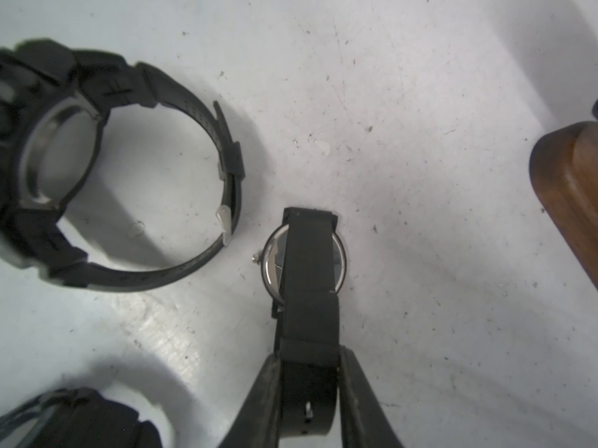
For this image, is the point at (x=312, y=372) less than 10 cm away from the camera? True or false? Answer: True
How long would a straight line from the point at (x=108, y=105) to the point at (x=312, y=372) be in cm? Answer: 11.4 cm
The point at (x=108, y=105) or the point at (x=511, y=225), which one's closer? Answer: The point at (x=108, y=105)
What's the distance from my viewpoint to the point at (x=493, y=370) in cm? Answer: 13.3 cm
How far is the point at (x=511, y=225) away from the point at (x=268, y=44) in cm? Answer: 16.1 cm
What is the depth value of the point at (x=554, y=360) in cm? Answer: 14.0 cm
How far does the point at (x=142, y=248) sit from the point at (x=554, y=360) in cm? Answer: 22.5 cm
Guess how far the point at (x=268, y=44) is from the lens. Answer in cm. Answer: 12.2 cm
